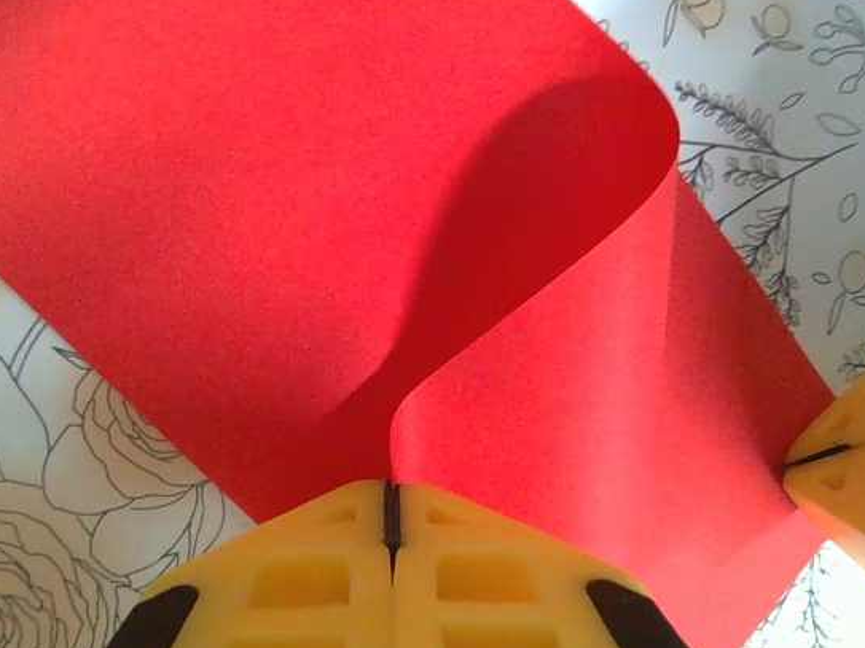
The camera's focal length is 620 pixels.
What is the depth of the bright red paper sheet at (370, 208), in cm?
10.4
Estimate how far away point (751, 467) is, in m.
0.124
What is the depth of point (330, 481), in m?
0.099
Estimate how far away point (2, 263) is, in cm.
8.6
